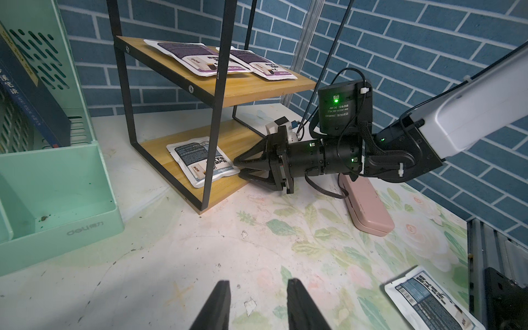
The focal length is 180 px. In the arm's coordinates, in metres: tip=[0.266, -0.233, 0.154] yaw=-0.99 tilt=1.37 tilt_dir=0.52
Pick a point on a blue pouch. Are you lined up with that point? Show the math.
Blue pouch: pixel (200, 160)
Spot straight below the gripper: below the picture
Offset right in the picture ≈ -0.079 m
Offset up in the picture ≈ 0.246 m
Picture right, in the arm's axes = (cos(yaw), sin(yaw)) = (cos(-0.99), sin(-0.99)) = (0.549, -0.836)
Picture up, in the arm's axes = (-sin(yaw), cos(yaw)) = (0.836, 0.549)
Move = offset right · picture right + offset up · picture up = -0.079 · (0.549, -0.836) + 0.246 · (0.836, 0.549) = (0.162, 0.201) m
Goal = tip + move = (0.266, -0.233) + (0.162, 0.201) = (0.428, -0.032) m
Length of the move = √(0.162² + 0.201²) = 0.258 m
Lined up (within 0.02 m)? 0.258 ≥ 0.02, so no
